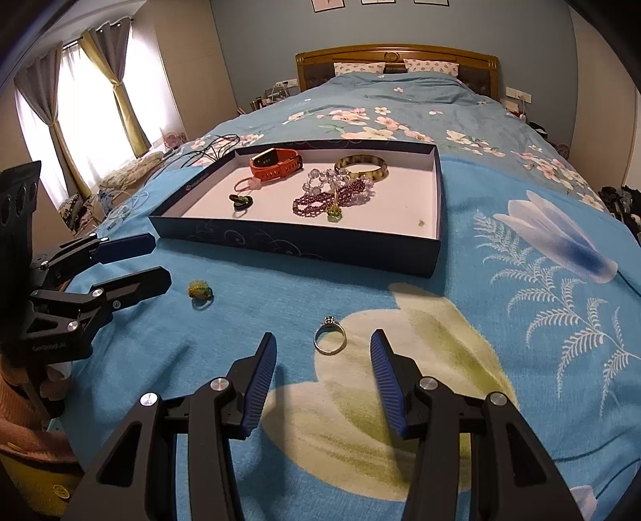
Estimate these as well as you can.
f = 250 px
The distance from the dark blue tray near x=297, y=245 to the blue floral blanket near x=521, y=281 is 7 inches.
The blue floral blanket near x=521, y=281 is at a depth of 5 inches.
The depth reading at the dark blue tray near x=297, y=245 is 7 inches.
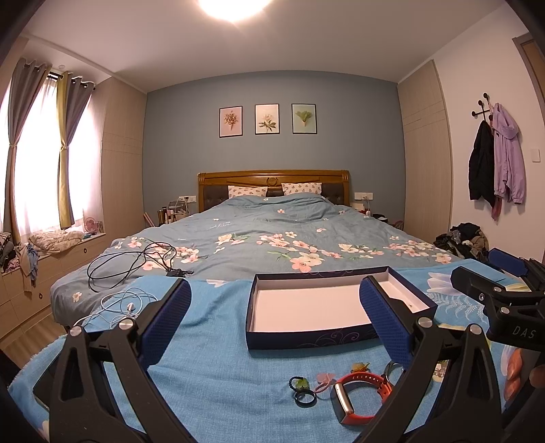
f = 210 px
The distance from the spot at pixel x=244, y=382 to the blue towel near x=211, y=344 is 3 inches.
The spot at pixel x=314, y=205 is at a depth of 77 inches.
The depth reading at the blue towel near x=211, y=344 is 9 inches.
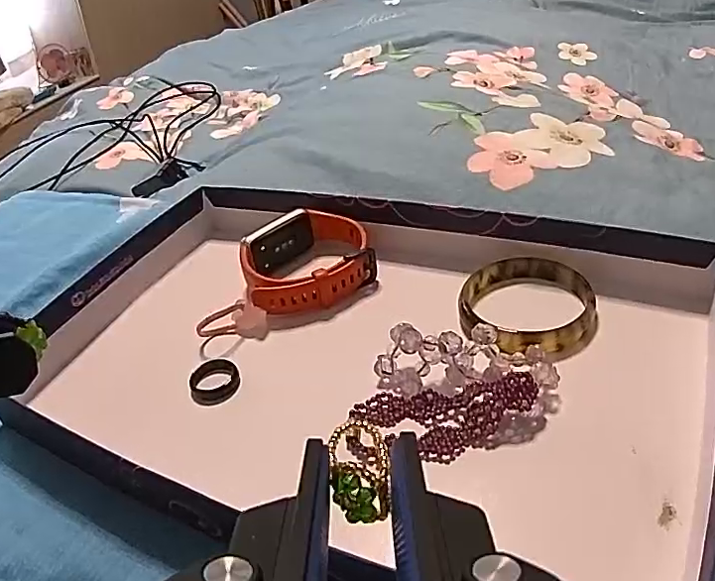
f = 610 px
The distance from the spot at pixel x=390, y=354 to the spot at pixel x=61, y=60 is 102 inches.
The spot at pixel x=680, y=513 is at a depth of 7 inches.
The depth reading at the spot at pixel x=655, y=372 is 9 inches.
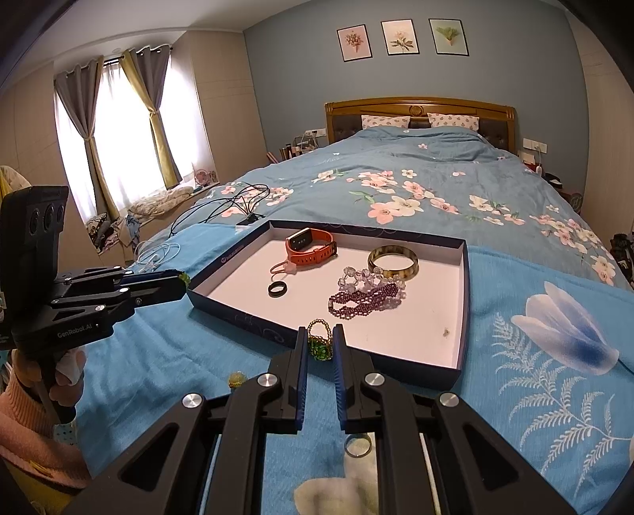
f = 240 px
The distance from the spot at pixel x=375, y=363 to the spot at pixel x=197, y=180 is 108 inches.
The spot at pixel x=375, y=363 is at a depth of 6 inches.
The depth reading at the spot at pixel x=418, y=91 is 61 inches.
